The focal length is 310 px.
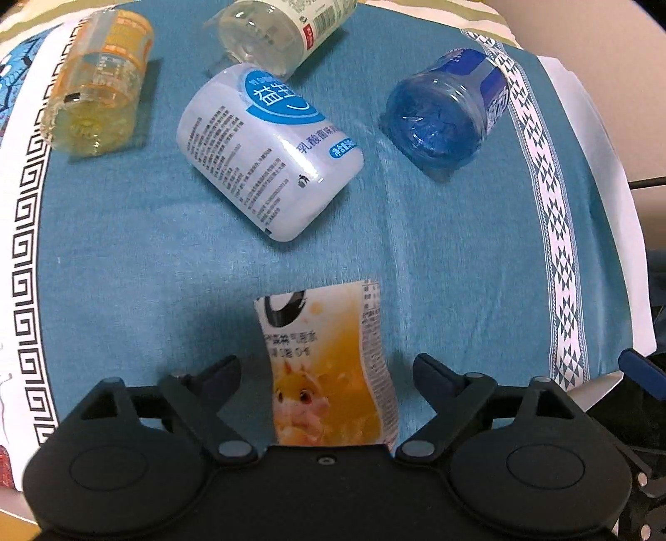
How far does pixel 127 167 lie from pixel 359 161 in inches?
5.32

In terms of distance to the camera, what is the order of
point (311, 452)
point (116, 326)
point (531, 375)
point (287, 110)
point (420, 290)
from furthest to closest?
point (531, 375) → point (420, 290) → point (116, 326) → point (287, 110) → point (311, 452)

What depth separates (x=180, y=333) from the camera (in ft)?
0.502

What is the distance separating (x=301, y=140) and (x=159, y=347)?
127 millimetres

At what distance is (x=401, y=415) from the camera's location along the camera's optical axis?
183 mm

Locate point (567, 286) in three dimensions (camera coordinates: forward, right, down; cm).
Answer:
(24.0, 23.7, -0.1)

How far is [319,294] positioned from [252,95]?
3.40 inches

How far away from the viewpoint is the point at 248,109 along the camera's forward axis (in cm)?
10.7

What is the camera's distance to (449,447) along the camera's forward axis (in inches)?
2.38

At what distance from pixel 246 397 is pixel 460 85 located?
21.4cm

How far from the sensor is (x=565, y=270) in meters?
0.240

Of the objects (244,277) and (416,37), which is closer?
(244,277)

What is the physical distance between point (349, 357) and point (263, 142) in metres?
0.090

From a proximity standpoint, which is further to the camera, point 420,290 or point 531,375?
point 531,375

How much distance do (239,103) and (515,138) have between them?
10.18 inches

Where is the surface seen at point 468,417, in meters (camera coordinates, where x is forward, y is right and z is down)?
(0.071, 0.037, 0.034)

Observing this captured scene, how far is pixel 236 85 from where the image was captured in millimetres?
105

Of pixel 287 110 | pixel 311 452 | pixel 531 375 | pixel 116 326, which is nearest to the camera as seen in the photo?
pixel 311 452

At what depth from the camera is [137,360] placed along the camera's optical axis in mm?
145

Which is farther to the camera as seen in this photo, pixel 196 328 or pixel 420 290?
pixel 420 290

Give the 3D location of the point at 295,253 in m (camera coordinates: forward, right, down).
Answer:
(0.172, -0.018, -0.019)

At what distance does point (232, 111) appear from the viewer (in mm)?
106

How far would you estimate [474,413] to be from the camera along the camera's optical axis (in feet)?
0.237
